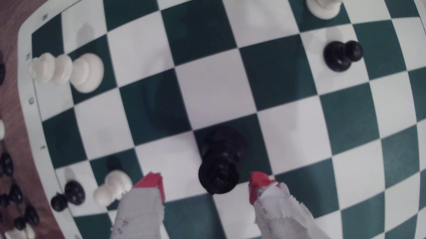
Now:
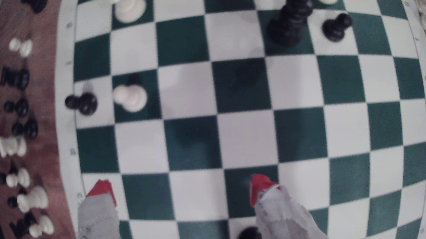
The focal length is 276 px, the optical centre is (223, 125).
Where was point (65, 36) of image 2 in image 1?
[31, 114]
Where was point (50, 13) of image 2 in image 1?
[10, 86]
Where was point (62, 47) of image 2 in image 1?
[32, 129]
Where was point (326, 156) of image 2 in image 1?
[341, 206]
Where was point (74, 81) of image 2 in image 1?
[55, 168]
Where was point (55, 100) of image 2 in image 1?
[43, 187]
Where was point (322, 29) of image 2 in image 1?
[324, 56]
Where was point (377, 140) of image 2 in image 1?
[395, 174]
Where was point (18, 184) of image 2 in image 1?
out of view
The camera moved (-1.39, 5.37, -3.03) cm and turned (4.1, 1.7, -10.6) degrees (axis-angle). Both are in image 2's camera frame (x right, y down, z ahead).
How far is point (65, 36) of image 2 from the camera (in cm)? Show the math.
Same point in image 1: (31, 114)
Lens distortion: too large to triangulate
Depth by eye: about 18.6 cm
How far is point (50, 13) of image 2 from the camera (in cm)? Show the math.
Same point in image 1: (10, 86)
Lens distortion: too large to triangulate
Depth by eye: about 18.7 cm
